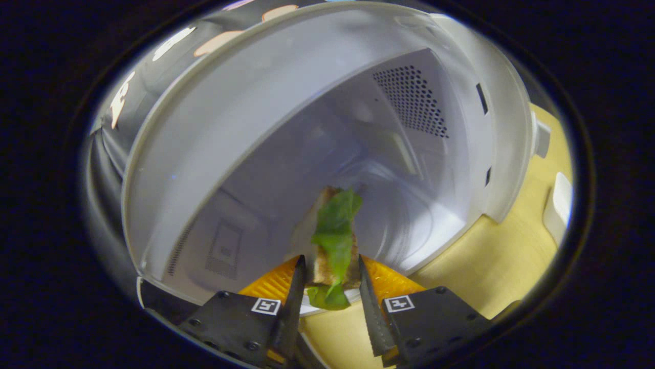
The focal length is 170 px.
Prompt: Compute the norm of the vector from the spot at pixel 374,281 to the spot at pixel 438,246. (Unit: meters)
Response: Best guess: 0.109 m.

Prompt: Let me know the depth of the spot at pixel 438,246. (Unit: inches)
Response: Estimated at 5.4 in.

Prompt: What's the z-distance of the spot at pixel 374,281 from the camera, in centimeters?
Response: 7.9 cm or so.

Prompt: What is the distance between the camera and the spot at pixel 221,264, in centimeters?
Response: The spot at pixel 221,264 sits about 17.0 cm away.

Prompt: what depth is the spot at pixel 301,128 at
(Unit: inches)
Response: About 11.6 in.

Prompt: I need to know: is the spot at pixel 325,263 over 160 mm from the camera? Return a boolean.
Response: false

